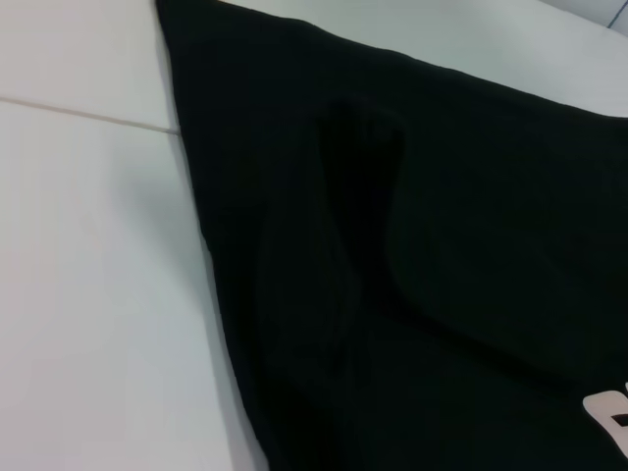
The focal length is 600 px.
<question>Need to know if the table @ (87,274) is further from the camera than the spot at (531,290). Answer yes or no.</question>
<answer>No</answer>
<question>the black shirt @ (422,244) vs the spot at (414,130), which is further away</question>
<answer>The spot at (414,130) is further.</answer>
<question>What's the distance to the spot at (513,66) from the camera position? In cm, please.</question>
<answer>65.2 centimeters from the camera.</answer>
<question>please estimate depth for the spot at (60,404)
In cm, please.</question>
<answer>Approximately 19.3 centimeters.</answer>
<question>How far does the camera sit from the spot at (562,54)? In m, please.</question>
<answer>That's 0.779 meters.</answer>
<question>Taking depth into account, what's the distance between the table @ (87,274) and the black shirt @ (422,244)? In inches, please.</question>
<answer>Approximately 7.2 inches.</answer>
